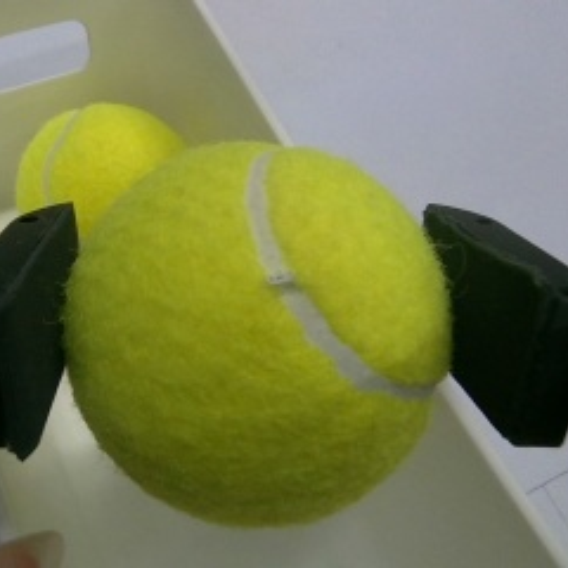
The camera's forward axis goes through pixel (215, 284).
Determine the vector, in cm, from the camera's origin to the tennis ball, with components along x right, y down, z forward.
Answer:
(0.6, 0.6, 7.3)
